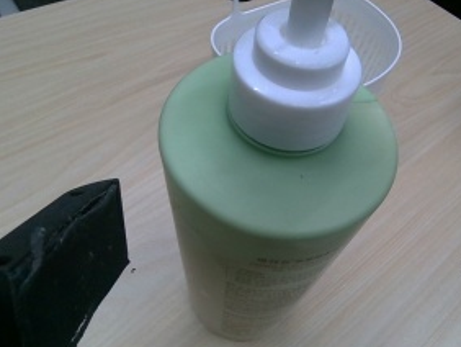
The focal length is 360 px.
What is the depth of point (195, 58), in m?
0.401
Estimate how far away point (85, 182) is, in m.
0.297
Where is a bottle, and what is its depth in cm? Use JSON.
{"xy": [277, 141], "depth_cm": 9.7}
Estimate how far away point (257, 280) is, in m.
0.128
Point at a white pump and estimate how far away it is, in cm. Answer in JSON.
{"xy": [296, 63], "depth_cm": 8.3}
